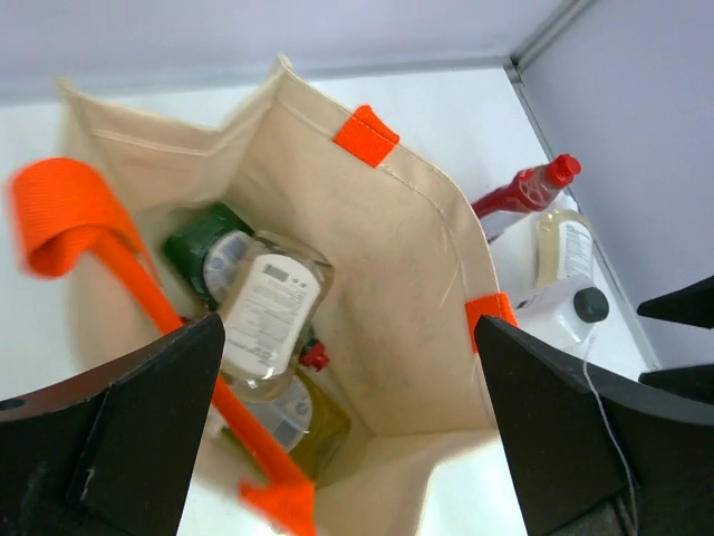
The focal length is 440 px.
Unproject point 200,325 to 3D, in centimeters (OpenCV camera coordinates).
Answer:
(-4.8, 1.6, 13.0)

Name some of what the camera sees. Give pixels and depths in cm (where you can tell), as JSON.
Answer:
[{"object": "dark green bottle", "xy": [195, 239], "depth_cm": 43.1}, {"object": "clear labelled bottle", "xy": [269, 318]}]

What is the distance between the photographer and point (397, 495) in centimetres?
26.2

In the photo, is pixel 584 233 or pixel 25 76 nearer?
pixel 25 76

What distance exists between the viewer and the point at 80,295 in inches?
9.14

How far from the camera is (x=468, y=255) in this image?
32.2 cm

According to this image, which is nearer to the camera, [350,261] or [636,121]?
[350,261]

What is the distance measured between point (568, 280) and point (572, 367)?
16.70 inches

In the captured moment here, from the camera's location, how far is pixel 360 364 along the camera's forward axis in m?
0.460

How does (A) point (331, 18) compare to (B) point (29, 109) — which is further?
(A) point (331, 18)

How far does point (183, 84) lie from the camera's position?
1.734 ft

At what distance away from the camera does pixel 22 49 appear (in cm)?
41.7

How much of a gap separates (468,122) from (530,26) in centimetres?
22.5

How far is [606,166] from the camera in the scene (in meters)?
0.760

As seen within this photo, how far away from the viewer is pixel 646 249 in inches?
29.20

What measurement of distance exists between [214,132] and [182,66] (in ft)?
1.083

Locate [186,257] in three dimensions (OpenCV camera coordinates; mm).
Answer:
(-170, -15, 428)
